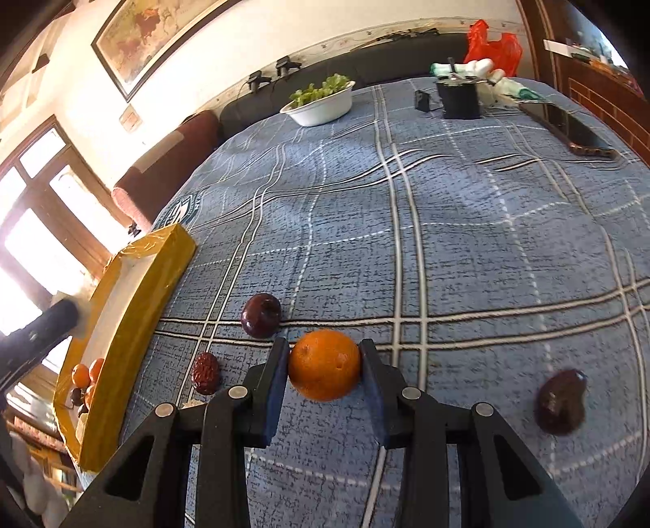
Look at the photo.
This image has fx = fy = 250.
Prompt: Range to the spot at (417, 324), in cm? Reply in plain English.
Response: The spot at (417, 324) is at a depth of 12.5 cm.

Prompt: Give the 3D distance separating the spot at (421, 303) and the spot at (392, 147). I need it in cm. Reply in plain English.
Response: The actual distance between the spot at (421, 303) and the spot at (392, 147) is close to 15.5 cm.

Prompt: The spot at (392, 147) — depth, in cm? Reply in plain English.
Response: The spot at (392, 147) appears at a camera distance of 20.4 cm.

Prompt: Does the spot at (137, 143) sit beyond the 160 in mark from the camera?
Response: Nope.

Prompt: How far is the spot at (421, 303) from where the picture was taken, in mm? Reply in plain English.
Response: The distance between the lens and the spot at (421, 303) is 132 mm.

